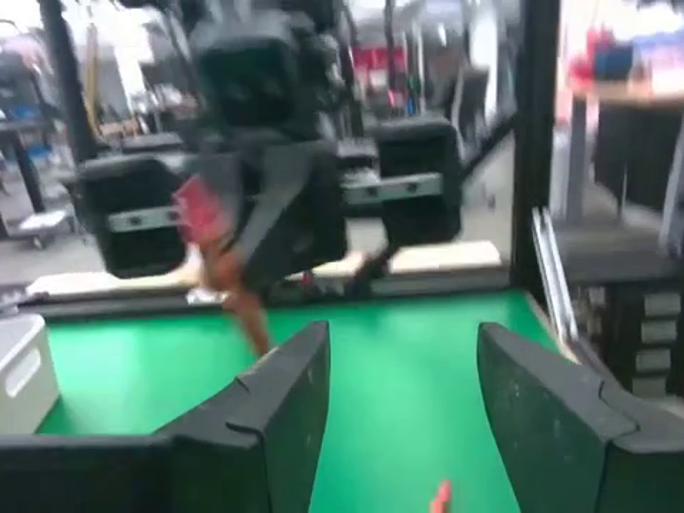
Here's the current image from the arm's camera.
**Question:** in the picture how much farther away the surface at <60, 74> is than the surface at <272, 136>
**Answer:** ~69.7 cm

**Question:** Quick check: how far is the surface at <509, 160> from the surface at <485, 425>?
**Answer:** ~31.1 cm

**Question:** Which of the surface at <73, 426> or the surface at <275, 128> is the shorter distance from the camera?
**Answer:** The surface at <275, 128>

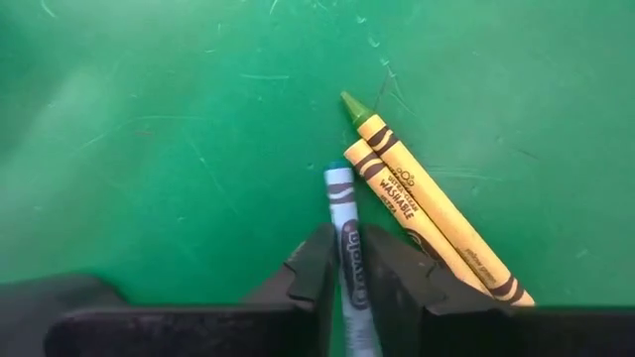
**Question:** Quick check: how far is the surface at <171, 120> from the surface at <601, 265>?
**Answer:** ~15.4 cm

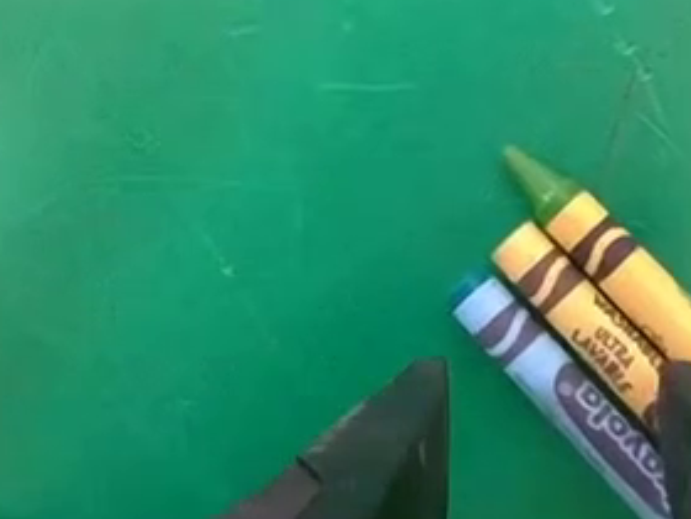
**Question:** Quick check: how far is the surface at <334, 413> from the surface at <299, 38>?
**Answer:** ~6.1 cm

